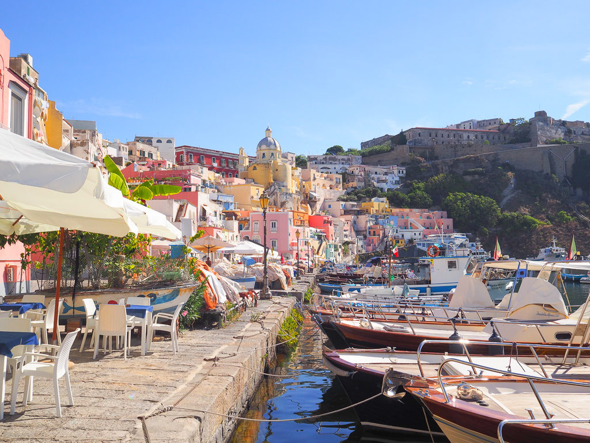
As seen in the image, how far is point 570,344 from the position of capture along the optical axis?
7.38 metres

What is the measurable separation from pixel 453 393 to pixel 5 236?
25.3ft

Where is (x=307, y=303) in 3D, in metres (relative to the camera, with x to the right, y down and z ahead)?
(0.68, 4.45, 27.41)

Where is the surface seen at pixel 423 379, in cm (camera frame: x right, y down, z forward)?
(143, 177, 562)

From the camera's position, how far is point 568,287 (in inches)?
1906

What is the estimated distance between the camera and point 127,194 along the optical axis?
10.5 m

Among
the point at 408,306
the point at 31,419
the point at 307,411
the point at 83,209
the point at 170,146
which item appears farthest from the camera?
the point at 170,146

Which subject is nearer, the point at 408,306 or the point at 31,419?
the point at 31,419

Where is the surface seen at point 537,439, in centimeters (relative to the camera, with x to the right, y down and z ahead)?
(204, 183, 423)

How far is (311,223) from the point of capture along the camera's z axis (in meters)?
72.3

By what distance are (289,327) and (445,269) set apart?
11.6m

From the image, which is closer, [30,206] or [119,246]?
[30,206]

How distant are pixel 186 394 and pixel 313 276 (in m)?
38.3

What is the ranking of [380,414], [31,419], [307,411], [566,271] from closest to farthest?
[31,419] → [380,414] → [307,411] → [566,271]

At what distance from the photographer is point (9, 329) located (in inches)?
222

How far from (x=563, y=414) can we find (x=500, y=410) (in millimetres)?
602

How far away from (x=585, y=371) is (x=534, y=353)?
146 cm

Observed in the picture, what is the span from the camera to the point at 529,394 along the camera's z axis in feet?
17.9

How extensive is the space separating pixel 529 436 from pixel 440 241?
238ft

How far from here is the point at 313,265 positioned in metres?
58.4

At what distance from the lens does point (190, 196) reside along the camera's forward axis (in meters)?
43.9

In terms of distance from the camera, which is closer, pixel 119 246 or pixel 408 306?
pixel 119 246

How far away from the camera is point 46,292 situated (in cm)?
903
